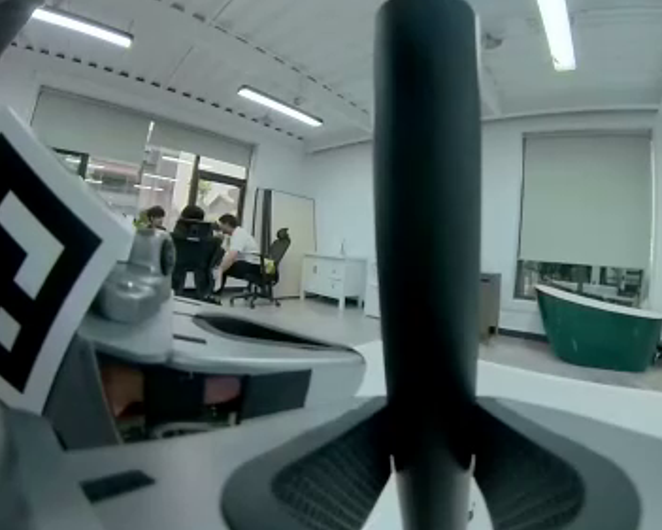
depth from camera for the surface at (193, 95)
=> 381.8 cm or so.
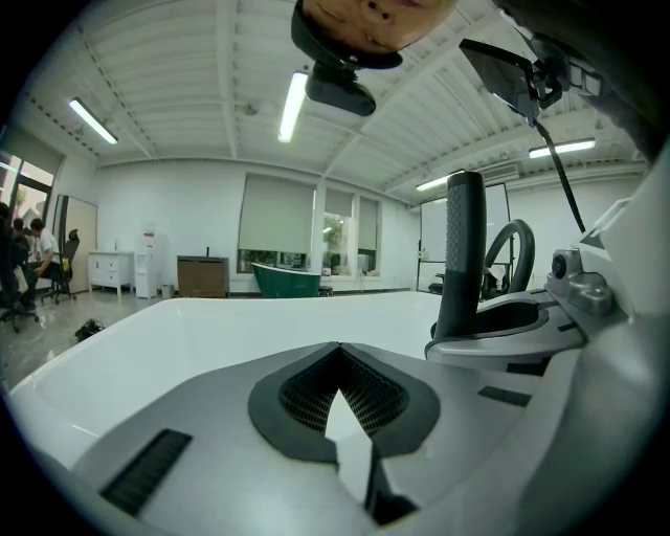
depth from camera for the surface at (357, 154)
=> 265.7 cm or so.
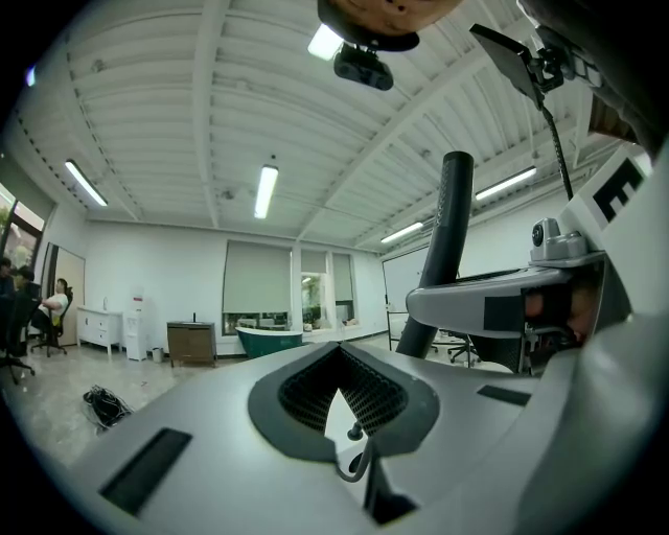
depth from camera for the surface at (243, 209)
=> 265.7 cm or so.
